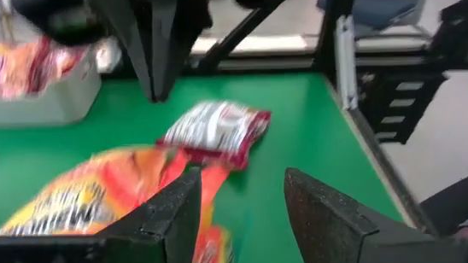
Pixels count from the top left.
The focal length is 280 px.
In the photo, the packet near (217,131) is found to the left of the gripper.
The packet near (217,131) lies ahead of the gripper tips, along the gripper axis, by 9 inches.
